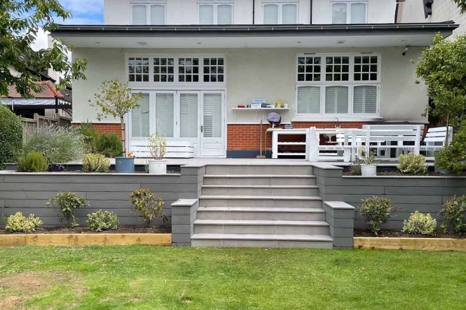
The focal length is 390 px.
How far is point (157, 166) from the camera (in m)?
7.25
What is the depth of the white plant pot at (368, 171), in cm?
705.9
